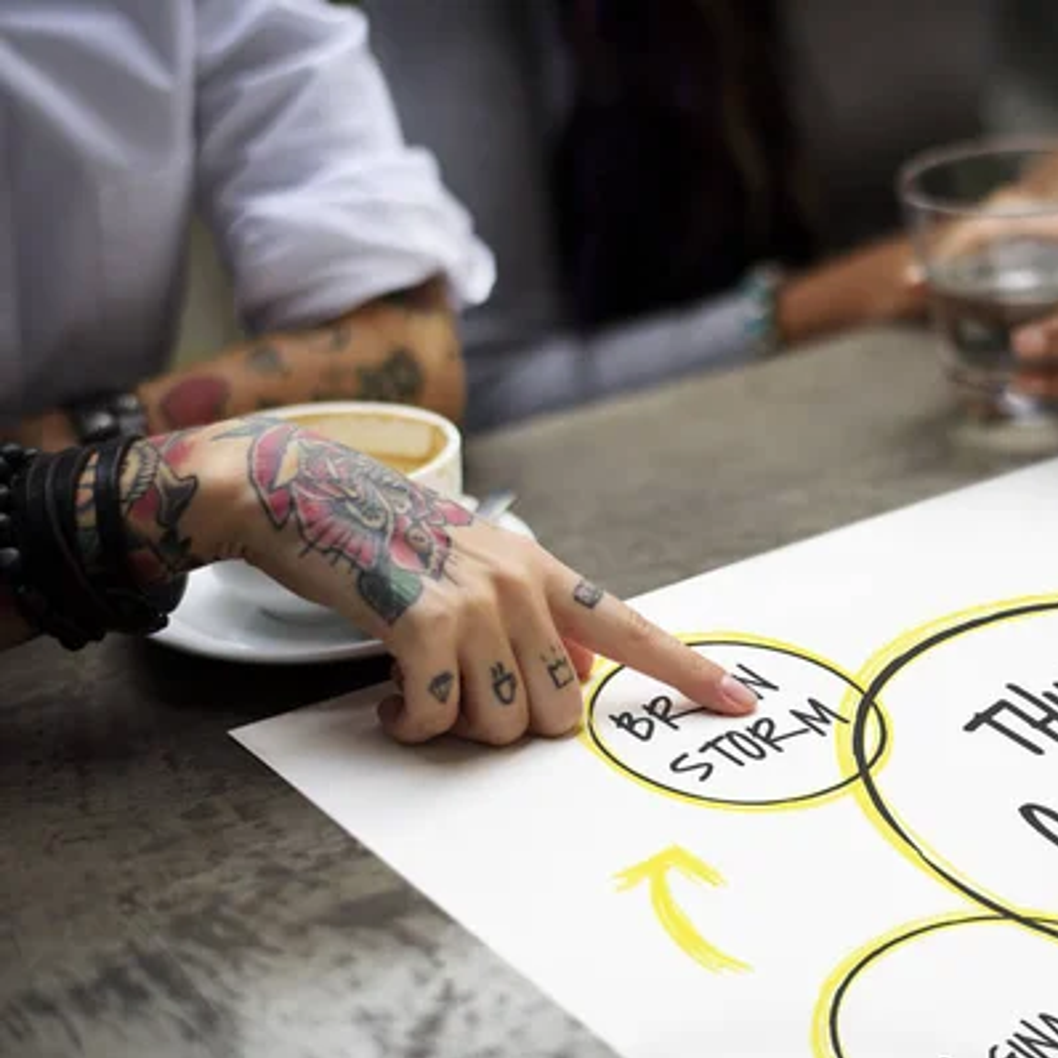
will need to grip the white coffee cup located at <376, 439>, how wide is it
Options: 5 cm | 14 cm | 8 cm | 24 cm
8 cm
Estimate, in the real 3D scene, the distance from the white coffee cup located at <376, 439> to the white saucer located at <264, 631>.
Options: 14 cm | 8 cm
8 cm
